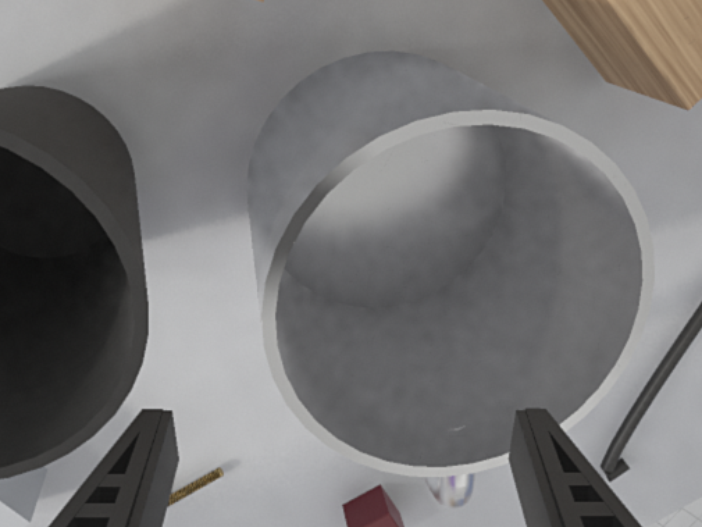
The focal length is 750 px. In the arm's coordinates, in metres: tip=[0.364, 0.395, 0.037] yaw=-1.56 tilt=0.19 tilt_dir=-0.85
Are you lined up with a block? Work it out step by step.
Block: pixel (374, 523)
Spot straight below the gripper: (287, 214)
Offset right in the image: about 0.030 m
Offset up in the image: about -0.122 m
Image right, in the arm's axes = (cos(yaw), sin(yaw)) = (cos(-1.56), sin(-1.56)) = (0.011, -1.000)
Image up, in the arm's axes = (-sin(yaw), cos(yaw)) = (1.000, 0.011)
Move = offset right * image right + offset up * image up = 0.030 * (0.011, -1.000) + (-0.122) * (1.000, 0.011) = (-0.122, -0.031) m
Goal = tip + move = (0.364, 0.395) + (-0.122, -0.031) = (0.242, 0.364) m
Distance to move = sqrt((-0.122)^2 + (-0.031)^2) = 0.126 m
Lined up (within 0.02 m)? 0.126 >= 0.02, so no
